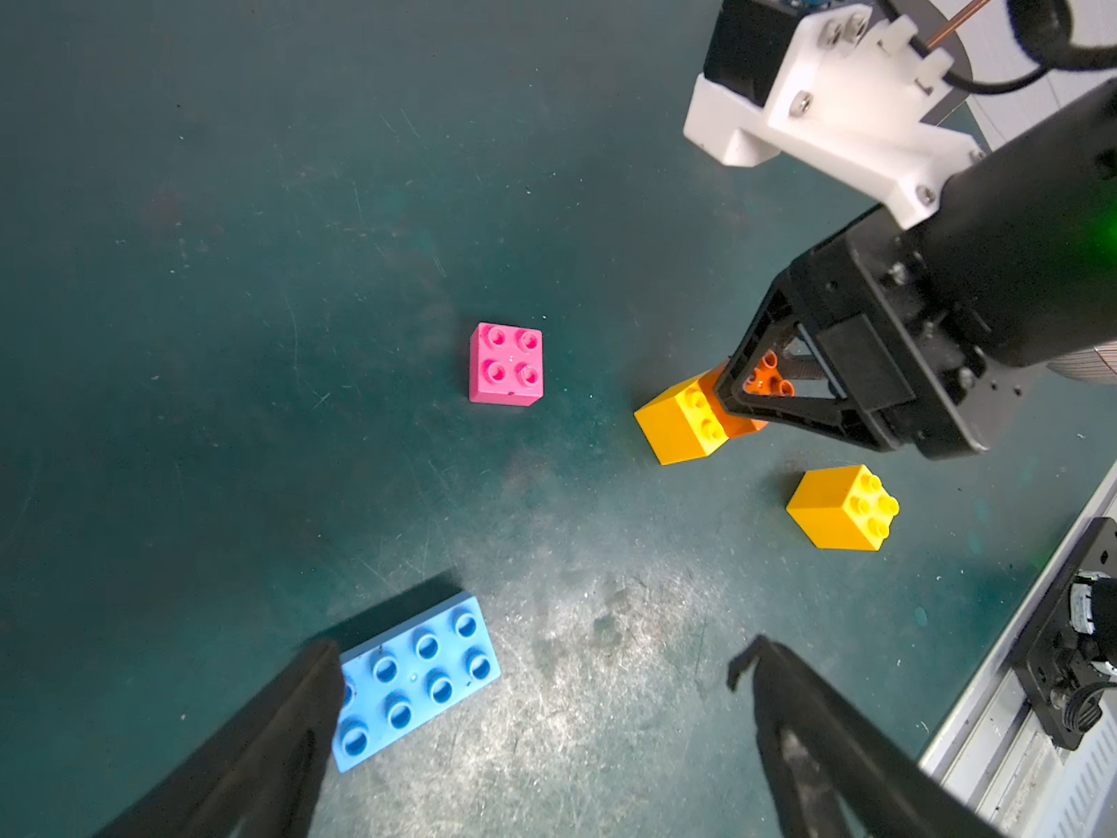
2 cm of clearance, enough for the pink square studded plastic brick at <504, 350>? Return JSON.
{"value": false}
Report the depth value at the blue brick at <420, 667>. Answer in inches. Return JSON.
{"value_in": 6.9}
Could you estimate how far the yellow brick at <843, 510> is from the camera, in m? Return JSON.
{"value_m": 0.249}
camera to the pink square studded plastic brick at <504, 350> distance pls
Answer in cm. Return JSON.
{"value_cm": 21.5}
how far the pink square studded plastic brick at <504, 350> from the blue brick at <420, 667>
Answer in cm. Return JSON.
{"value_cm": 12.5}
